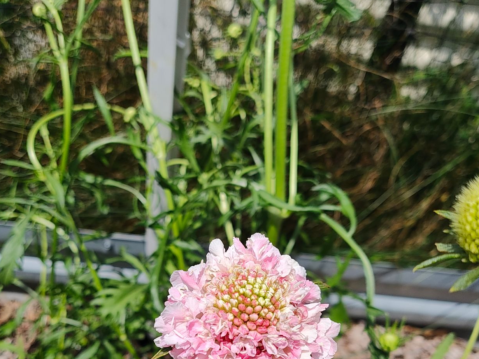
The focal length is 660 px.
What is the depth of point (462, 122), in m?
0.442
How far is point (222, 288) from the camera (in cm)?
21.3
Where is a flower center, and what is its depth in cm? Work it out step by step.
Location: (248, 298)
Endpoints: (208, 285), (280, 310)
Apparent size = √((280 - 208)² + (310 - 285)²) = 76 px
True size ≈ 2.5 cm
Distance = focal length · true size / apparent size = 660 · 2.5 / 76 = 21.7 cm
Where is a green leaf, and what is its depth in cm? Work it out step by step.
Location: (13, 251)
Endpoints: (2, 283), (26, 213)
Apparent size = √((26 - 2)² + (283 - 213)²) = 74 px
True size ≈ 3.4 cm
Distance = focal length · true size / apparent size = 660 · 3.4 / 74 = 30.3 cm
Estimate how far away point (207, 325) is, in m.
0.208
